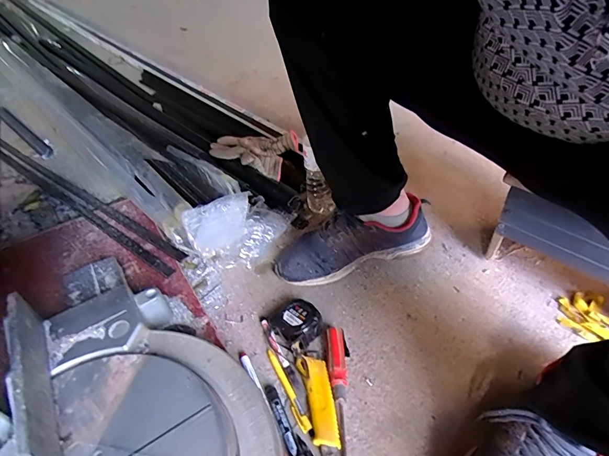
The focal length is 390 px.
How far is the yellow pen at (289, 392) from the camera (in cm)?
52.7
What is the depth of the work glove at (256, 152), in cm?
90.6
